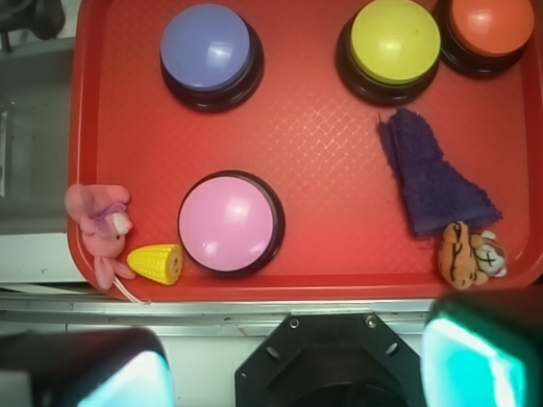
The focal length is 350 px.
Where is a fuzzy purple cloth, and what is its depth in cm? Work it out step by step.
Pixel: (440, 198)
Edge pixels: (381, 122), (455, 220)
Size in pixels = √((455 - 381)² + (220 - 122)²) = 123 px
Real size ≈ 10.0 cm
Distance from the camera = focal length · real size / size in pixels = 350 · 10.0 / 123 = 28.5 cm
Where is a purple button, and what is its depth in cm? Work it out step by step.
Pixel: (206, 37)
Edge pixels: (161, 47), (249, 47)
Size in pixels = 249 - 161 = 88 px
Real size ≈ 6.9 cm
Distance from the camera = focal length · real size / size in pixels = 350 · 6.9 / 88 = 27.4 cm
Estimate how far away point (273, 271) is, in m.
0.282
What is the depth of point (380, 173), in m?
0.287
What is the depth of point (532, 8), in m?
0.264
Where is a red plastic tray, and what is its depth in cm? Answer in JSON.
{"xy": [303, 133], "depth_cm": 28.7}
